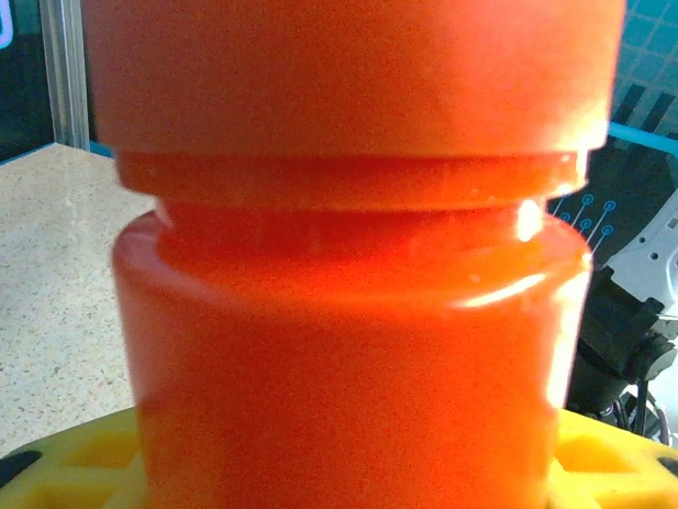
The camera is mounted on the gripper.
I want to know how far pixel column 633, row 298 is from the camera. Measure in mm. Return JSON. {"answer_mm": 368}
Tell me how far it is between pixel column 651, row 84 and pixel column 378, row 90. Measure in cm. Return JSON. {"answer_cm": 70.4}
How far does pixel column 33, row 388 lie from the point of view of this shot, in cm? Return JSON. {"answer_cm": 32.8}
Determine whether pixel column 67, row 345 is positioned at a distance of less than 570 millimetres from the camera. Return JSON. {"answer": true}
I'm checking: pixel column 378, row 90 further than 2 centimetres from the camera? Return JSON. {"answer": true}
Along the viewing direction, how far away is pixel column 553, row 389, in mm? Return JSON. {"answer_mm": 52}
